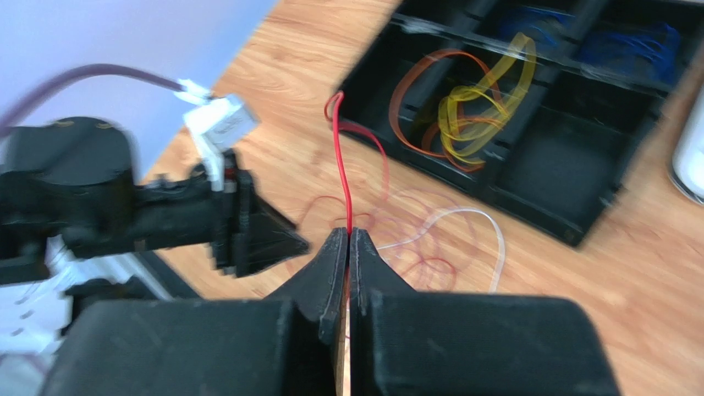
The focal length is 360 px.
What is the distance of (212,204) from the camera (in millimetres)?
300

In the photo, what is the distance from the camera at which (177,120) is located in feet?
2.46

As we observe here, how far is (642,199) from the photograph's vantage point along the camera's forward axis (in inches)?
15.75

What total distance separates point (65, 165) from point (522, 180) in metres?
0.46

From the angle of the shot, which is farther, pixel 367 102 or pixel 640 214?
pixel 367 102

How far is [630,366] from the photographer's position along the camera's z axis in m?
0.35

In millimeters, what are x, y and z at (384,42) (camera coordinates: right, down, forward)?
(56, -231, 529)

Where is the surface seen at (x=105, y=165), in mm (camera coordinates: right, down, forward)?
(-150, -19, 218)

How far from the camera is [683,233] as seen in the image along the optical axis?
37.6 cm

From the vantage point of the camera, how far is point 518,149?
1.519ft

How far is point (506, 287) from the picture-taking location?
415 mm

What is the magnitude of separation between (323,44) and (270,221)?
45.7cm

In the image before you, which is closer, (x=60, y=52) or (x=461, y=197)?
(x=461, y=197)

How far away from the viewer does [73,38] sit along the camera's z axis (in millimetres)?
570

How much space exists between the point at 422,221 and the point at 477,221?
0.229 ft

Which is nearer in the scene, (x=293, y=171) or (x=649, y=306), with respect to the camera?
(x=649, y=306)

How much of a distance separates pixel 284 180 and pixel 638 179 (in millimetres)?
473
